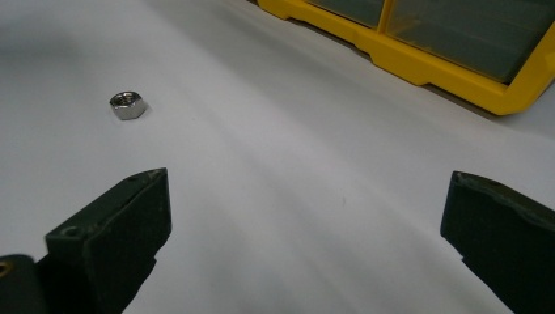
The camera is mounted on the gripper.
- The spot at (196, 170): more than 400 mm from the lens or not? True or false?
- false
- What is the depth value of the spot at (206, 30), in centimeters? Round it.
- ~33 cm
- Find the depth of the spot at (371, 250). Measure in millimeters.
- ~146 mm
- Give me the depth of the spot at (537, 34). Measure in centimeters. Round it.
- ~19 cm
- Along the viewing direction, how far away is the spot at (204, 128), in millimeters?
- ~212 mm
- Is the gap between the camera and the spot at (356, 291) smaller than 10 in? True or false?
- true
